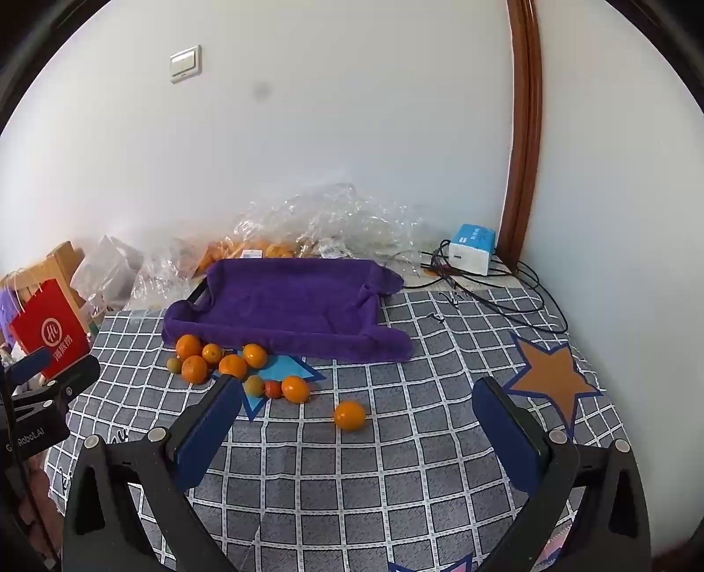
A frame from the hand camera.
Pixel (297,458) lies at roughly 246 millimetres from the camera.
Between pixel (238,236) and pixel (464,234), the distance is 506 millimetres.
The z-distance from the camera to pixel (464,234) is 556 millimetres.
Of pixel (522,473) and pixel (238,236), the camera is farther from pixel (238,236).
